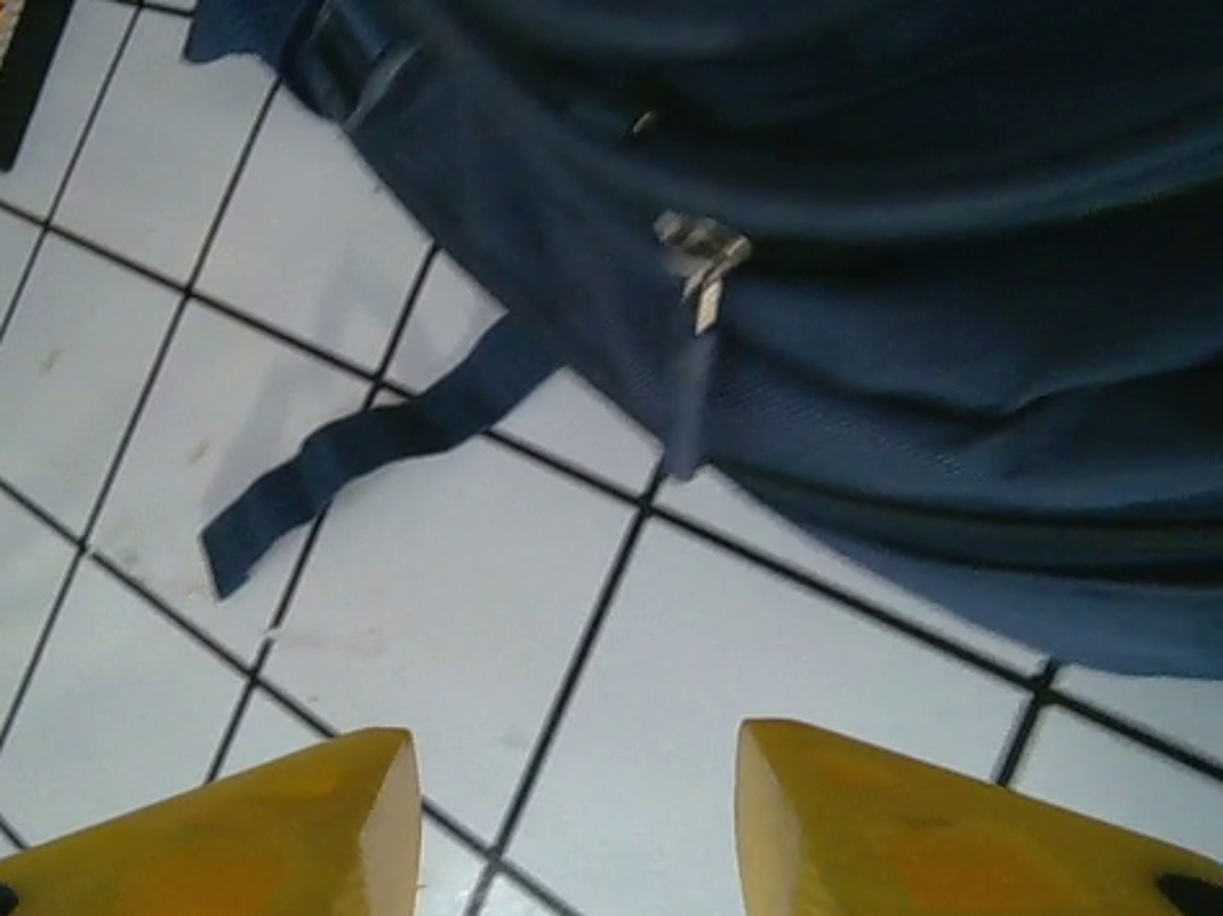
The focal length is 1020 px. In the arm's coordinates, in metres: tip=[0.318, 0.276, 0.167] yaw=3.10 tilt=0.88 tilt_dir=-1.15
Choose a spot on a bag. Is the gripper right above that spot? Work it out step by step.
Bag: pixel (939, 81)
Where the gripper would land: (909, 739)
Offset right in the image ≈ 0.036 m
Offset up in the image ≈ 0.083 m
Image right, in the arm's axes = (cos(yaw), sin(yaw)) = (cos(3.10), sin(3.10)) = (-0.999, 0.042)
Image up, in the arm's axes = (-sin(yaw), cos(yaw)) = (-0.042, -0.999)
Move = offset right × image right + offset up × image up = 0.036 × (-0.999, 0.042) + 0.083 × (-0.042, -0.999) = (-0.039, -0.081) m
Goal = tip + move = (0.318, 0.276) + (-0.039, -0.081) = (0.279, 0.195) m
Length of the move = √((-0.039)² + (-0.081)²) = 0.090 m
Lined up (within 0.02 m)? 0.090 ≥ 0.02, so no
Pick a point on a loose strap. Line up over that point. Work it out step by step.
Loose strap: pixel (371, 456)
Where the gripper would land: (909, 739)
Offset right in the image ≈ -0.142 m
Offset up in the image ≈ 0.081 m
Image right, in the arm's axes = (cos(yaw), sin(yaw)) = (cos(3.10), sin(3.10)) = (-0.999, 0.042)
Image up, in the arm's axes = (-sin(yaw), cos(yaw)) = (-0.042, -0.999)
Move = offset right × image right + offset up × image up = -0.142 × (-0.999, 0.042) + 0.081 × (-0.042, -0.999) = (0.138, -0.087) m
Goal = tip + move = (0.318, 0.276) + (0.138, -0.087) = (0.456, 0.189) m
Length of the move = √(0.138² + (-0.087)²) = 0.163 m
Lined up before moving (within 0.02 m)? 0.163 ≥ 0.02, so no
